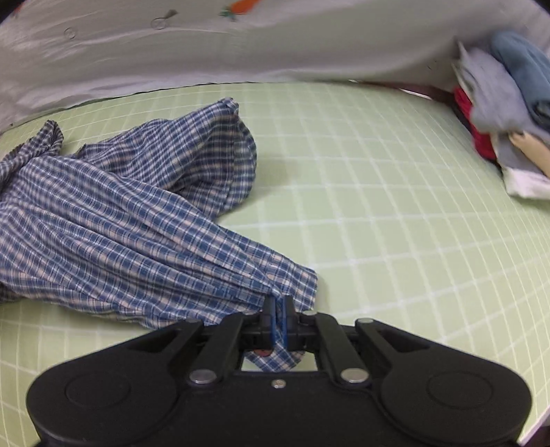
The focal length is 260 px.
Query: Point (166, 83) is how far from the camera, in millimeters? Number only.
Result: 393
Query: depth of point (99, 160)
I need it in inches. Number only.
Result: 8.1
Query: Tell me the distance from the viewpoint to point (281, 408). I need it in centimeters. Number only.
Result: 4.4
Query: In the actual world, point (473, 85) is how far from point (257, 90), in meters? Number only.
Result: 0.413
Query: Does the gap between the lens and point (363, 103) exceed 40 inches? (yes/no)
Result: No
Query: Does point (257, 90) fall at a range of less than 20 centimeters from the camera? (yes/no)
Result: No
